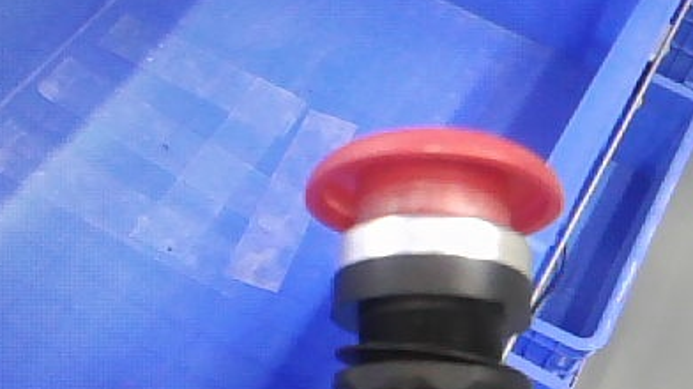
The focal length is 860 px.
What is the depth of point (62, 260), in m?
0.446
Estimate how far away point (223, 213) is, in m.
0.477
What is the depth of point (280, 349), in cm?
44.3
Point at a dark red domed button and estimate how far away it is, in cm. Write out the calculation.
Pixel: (405, 172)
Opposite edges: (312, 176), (557, 181)
Size in pixels = sqrt((557 - 312)**2 + (181 - 176)**2) = 245 px
Real size ~ 3.5 cm
Distance = focal length * real size / size in pixels = 860 * 3.5 / 245 = 12.3 cm
